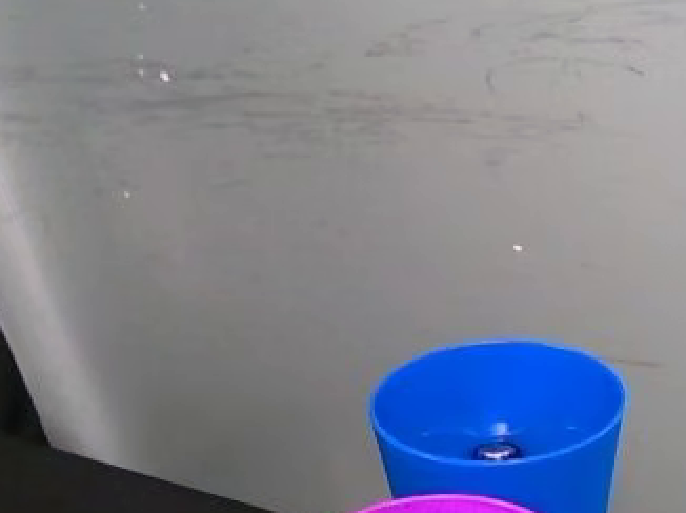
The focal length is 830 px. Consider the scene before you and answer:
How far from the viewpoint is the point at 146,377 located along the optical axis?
96.7cm

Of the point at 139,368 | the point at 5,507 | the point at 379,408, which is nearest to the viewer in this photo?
the point at 379,408

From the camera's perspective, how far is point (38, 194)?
924 mm

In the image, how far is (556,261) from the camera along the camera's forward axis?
639mm

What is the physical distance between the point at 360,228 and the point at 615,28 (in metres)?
0.267

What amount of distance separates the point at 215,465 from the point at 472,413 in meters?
0.795

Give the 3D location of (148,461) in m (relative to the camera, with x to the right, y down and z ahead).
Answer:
(-0.248, 0.262, 1.049)

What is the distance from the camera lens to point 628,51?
1.818 ft

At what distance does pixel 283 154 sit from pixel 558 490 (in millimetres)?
570

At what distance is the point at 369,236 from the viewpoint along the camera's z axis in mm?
720

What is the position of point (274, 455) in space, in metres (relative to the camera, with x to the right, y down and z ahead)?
(-0.076, 0.222, 0.912)

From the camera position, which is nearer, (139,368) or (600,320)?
(600,320)

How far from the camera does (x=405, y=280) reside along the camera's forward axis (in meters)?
0.720

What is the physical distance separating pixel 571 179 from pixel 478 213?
0.266 ft

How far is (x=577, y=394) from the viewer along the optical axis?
8.61 inches

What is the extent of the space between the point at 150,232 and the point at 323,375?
0.230 m

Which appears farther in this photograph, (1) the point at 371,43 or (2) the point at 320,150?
(2) the point at 320,150

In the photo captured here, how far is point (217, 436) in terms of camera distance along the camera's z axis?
94.8 cm

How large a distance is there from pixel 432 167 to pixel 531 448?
456 mm

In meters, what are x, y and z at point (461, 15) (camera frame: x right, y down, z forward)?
(0.085, -0.171, 0.603)

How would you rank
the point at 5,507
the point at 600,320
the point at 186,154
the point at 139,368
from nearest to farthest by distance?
the point at 5,507, the point at 600,320, the point at 186,154, the point at 139,368

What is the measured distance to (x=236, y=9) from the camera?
69.8cm
